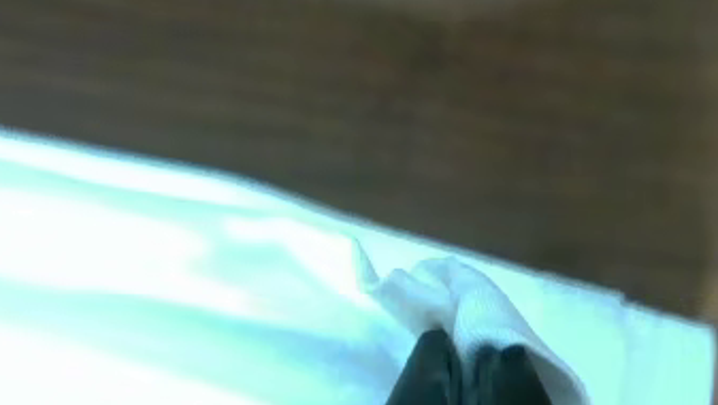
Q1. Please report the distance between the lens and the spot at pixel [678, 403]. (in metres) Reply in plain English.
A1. The camera is separated from the spot at pixel [678, 403] by 0.175 m.

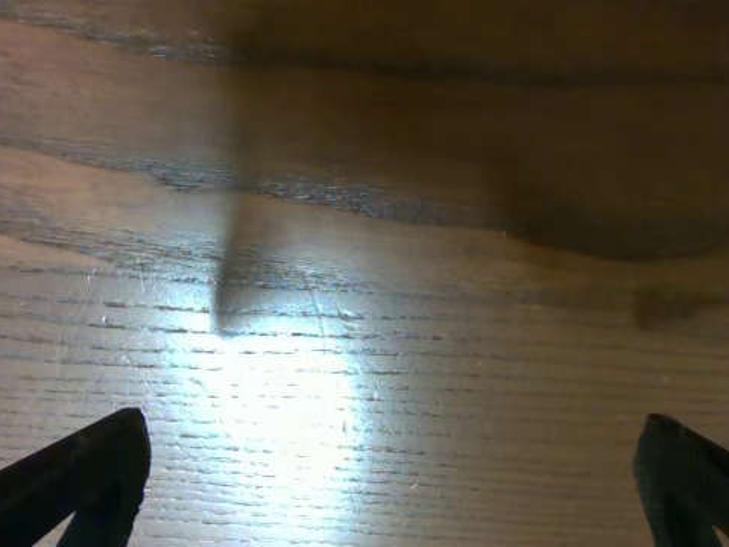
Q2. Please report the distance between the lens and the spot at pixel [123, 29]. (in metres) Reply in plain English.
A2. The camera is separated from the spot at pixel [123, 29] by 0.097 m.

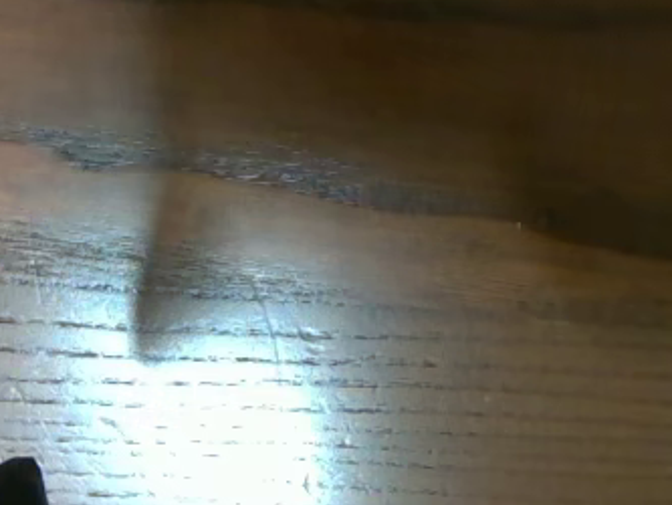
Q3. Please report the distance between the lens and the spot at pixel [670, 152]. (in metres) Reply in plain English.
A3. The camera is separated from the spot at pixel [670, 152] by 0.104 m.

